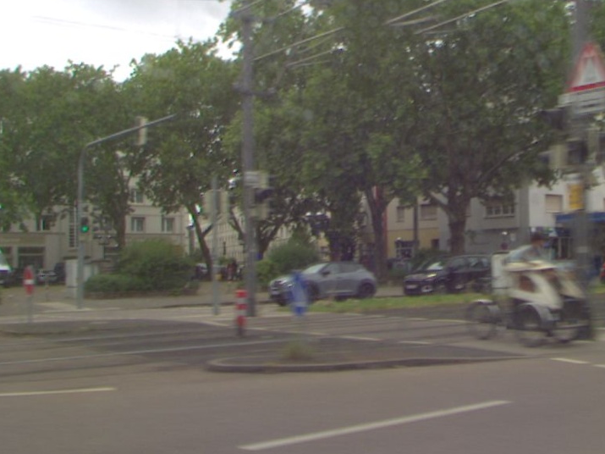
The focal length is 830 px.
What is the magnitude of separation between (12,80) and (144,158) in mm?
18479

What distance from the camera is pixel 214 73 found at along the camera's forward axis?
62.8m

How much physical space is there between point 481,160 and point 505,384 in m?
43.2

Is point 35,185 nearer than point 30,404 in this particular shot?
No

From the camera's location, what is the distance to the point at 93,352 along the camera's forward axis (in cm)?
1286

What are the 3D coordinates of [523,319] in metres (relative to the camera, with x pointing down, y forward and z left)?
(1.33, 12.16, -3.32)

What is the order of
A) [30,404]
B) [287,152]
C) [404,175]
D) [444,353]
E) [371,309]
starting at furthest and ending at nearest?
[287,152]
[404,175]
[371,309]
[444,353]
[30,404]

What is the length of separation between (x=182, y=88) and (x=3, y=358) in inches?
2153

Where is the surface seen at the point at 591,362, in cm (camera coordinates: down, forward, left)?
(169, 1046, -377)

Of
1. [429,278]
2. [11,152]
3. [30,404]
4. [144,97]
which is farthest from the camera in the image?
[144,97]

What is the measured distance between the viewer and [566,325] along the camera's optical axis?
1170 cm

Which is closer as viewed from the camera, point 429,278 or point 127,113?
point 429,278

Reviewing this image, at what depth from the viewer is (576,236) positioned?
70432mm

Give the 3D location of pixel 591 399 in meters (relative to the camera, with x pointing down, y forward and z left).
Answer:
(1.68, 8.17, -2.93)

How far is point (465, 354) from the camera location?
1105 cm

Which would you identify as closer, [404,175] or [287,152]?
[404,175]

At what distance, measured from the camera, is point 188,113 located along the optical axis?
6581 cm

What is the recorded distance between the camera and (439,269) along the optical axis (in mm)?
33459

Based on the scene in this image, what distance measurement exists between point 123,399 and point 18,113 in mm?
60827

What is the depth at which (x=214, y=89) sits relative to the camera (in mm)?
62840

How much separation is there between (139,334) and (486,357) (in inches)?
293

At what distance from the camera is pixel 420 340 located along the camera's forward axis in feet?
44.5

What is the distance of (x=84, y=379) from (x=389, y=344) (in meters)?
4.82
